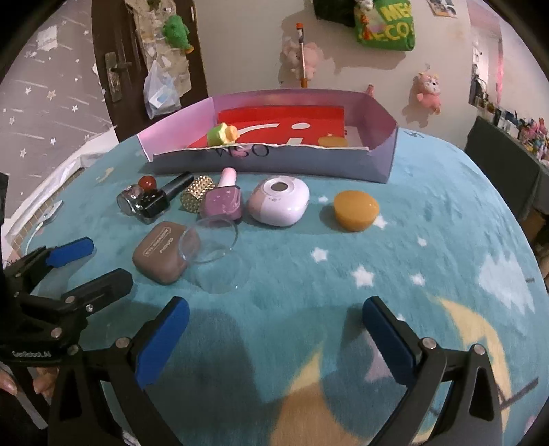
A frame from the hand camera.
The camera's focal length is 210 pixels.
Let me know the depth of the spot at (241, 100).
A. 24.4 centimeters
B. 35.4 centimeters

B

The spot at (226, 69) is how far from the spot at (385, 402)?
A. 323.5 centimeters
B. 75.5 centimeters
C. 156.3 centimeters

C

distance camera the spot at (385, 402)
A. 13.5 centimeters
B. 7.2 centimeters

B

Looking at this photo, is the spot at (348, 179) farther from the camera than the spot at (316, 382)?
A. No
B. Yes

B

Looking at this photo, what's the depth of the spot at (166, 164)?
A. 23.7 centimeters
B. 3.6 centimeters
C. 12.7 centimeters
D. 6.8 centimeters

A

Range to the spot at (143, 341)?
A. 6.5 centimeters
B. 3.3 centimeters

A

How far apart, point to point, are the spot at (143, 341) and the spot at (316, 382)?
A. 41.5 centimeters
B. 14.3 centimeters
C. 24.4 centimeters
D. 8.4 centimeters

D

